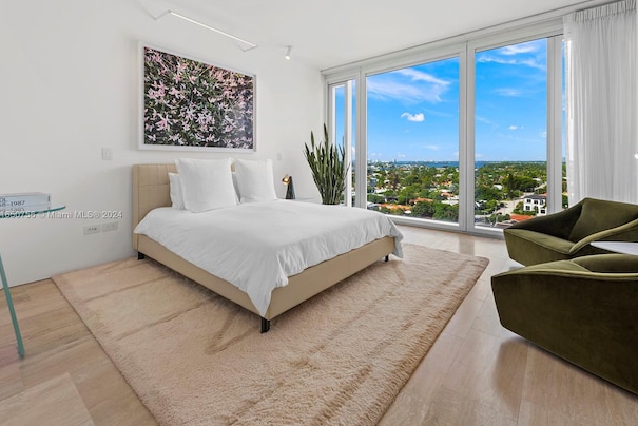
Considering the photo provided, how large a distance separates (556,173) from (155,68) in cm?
469

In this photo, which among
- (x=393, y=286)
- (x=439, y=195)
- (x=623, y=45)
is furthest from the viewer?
(x=439, y=195)

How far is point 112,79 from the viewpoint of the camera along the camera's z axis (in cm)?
297

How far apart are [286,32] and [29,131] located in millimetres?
2899

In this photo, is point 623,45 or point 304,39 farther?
point 304,39

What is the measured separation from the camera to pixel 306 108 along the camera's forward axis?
521 centimetres

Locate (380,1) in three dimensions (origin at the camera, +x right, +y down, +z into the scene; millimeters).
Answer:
(646, -2219, 3177)

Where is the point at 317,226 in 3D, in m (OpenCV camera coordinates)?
(0.00, 0.10, 2.30)

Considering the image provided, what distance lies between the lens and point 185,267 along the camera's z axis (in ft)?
7.99

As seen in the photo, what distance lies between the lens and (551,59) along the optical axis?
3521 millimetres

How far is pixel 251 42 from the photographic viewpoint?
398cm

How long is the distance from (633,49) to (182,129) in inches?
187

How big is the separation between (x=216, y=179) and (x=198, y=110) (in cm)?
100

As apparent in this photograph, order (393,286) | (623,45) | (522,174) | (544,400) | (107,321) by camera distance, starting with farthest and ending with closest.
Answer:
1. (522,174)
2. (623,45)
3. (393,286)
4. (107,321)
5. (544,400)

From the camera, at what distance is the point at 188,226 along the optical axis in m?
2.45

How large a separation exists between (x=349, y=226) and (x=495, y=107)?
306 cm

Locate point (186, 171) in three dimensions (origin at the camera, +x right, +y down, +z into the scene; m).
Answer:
(-1.34, -0.42, 3.09)

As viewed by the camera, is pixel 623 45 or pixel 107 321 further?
pixel 623 45

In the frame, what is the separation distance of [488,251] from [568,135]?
5.10 ft

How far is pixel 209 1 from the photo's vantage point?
317cm

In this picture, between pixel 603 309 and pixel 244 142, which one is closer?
pixel 603 309

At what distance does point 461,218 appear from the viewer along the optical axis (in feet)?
14.2

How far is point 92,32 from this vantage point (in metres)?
2.83
